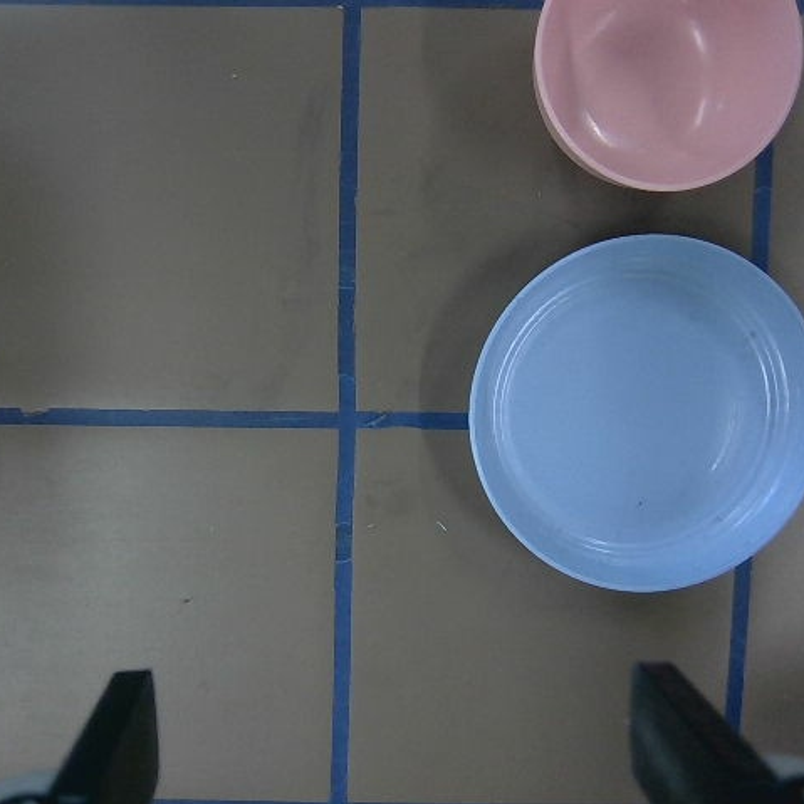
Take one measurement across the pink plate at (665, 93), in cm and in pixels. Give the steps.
Real size ≈ 13.0 cm
Edge pixels: (537, 95), (794, 95)
Size in pixels = 794 - 537 = 257 px
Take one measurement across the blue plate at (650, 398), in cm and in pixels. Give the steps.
Real size ≈ 20.0 cm
Edge pixels: (648, 235), (648, 589)
Size in pixels = 589 - 235 = 354 px
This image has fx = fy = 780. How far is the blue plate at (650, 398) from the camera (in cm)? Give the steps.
Distance = focal length · real size / size in pixels = 780 · 20.0 / 354 = 44.1 cm
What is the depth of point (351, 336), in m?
0.46
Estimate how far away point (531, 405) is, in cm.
45.6
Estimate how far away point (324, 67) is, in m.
0.45
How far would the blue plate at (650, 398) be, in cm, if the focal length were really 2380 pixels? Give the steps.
Distance = focal length · real size / size in pixels = 2380 · 20.0 / 354 = 134.5 cm
